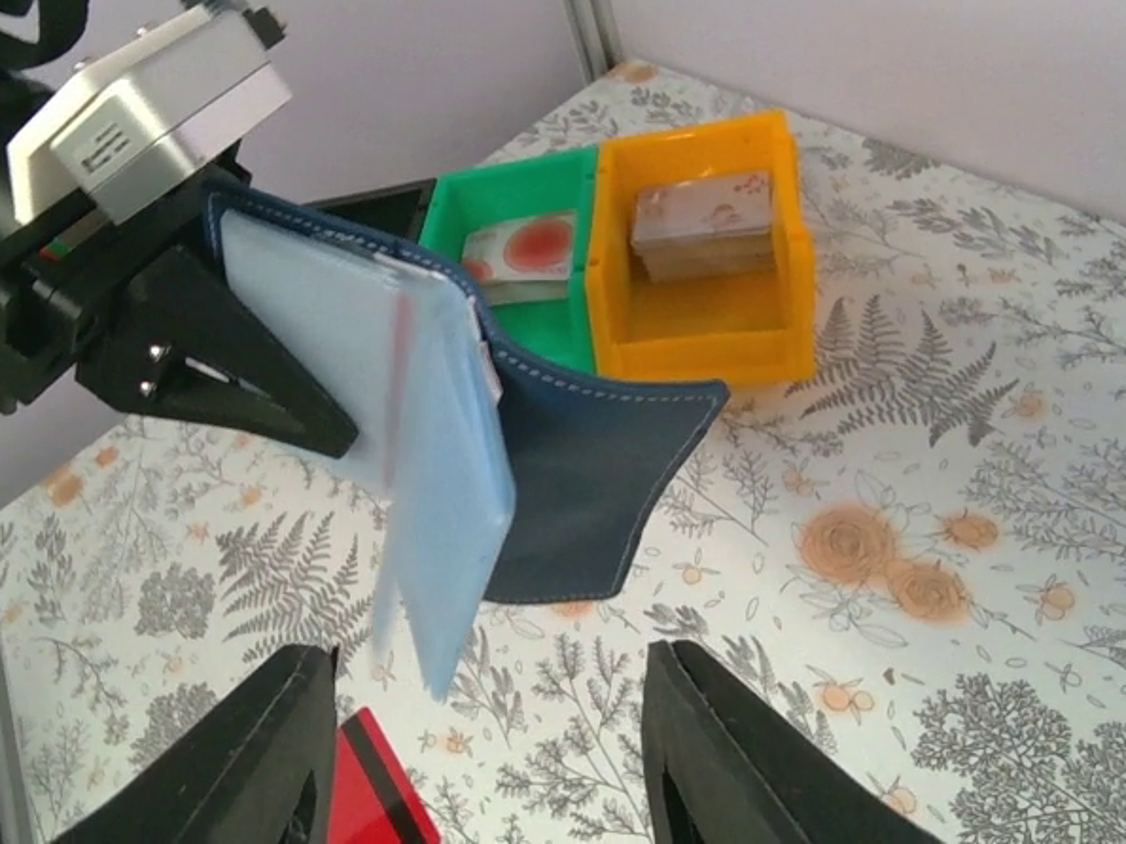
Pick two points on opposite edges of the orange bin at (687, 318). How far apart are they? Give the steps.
Physical span ~ 12.3 cm
Opposite edges: (585, 272), (810, 242)
Span in pixels = sqrt((810 - 585)**2 + (272 - 242)**2) = 227 px
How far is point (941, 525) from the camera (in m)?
0.394
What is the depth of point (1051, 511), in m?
0.380
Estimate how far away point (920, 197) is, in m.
0.531
